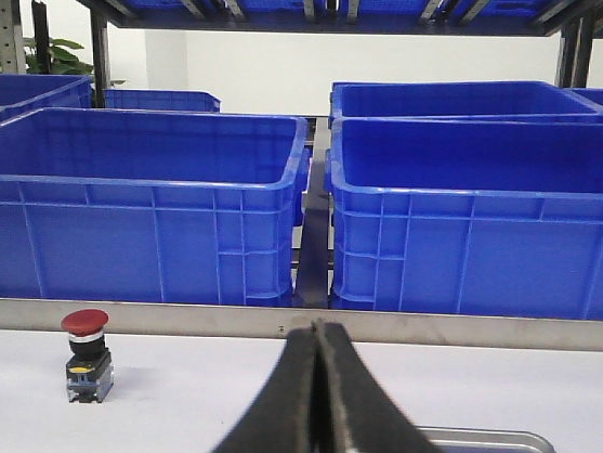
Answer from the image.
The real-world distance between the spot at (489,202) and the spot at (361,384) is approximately 483 millimetres.
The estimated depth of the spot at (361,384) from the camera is 88 millimetres.
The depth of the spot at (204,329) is 607 millimetres.
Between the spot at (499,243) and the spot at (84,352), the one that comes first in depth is the spot at (84,352).
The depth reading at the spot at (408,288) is 584 millimetres.
